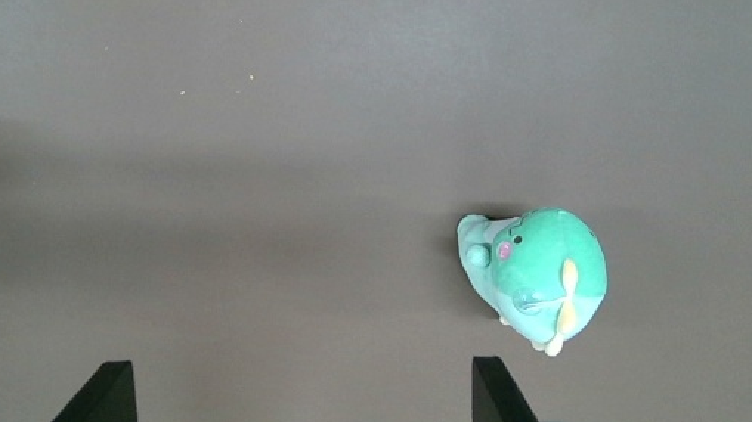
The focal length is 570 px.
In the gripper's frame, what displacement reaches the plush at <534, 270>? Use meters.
right 0.182, down 0.075 and forward 0.328
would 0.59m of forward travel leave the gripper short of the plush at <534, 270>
nope
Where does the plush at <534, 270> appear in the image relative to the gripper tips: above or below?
above
